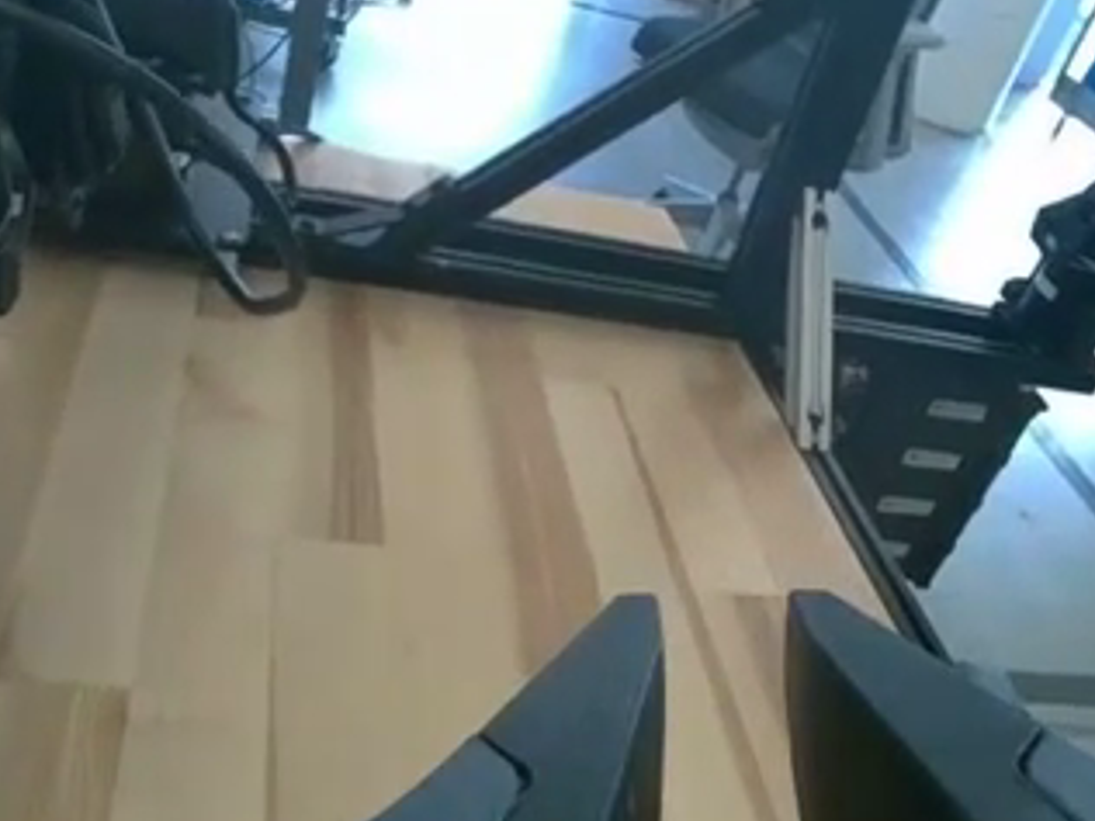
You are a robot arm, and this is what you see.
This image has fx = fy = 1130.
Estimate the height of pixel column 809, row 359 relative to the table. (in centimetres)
3.0
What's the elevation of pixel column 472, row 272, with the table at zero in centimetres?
1.5
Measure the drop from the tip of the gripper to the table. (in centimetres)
24.0
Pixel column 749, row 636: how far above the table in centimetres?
0.0
